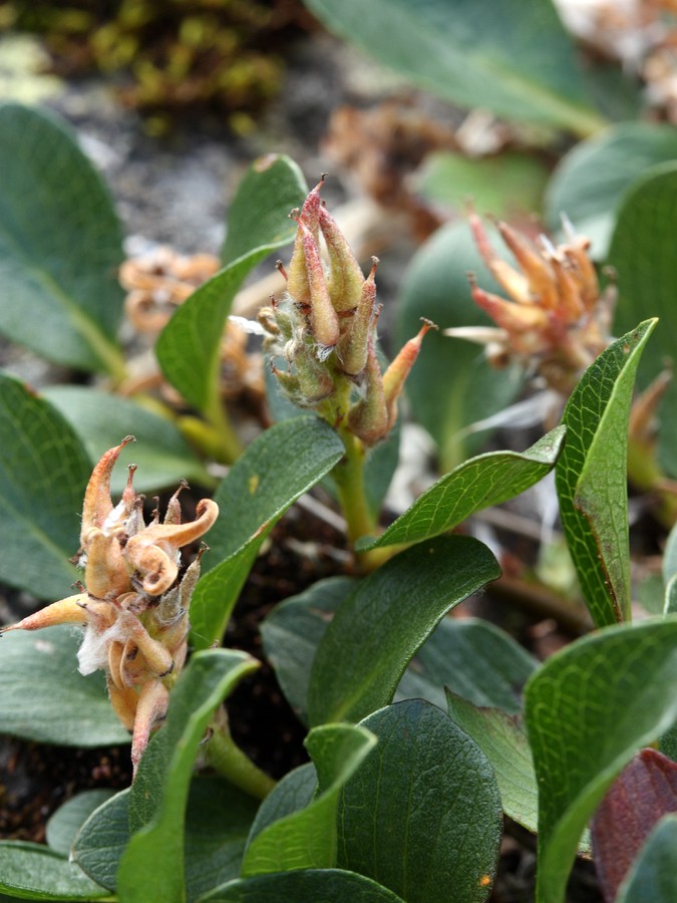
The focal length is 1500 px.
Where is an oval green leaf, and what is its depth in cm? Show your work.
Location: (600, 477)
Endpoints: (594, 621), (612, 344)
Size in pixels = √((612 - 594)² + (621 - 344)²) = 278 px
Real size ≈ 1.2 cm
Distance = focal length × real size / size in pixels = 1500 × 1.2 / 278 = 6.5 cm
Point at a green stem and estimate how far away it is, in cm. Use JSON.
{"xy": [357, 501], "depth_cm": 7.9}
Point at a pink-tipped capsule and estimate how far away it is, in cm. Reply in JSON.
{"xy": [318, 294], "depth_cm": 6.4}
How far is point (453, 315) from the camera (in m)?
0.094
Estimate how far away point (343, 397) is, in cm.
7.0
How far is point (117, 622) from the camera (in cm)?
6.2
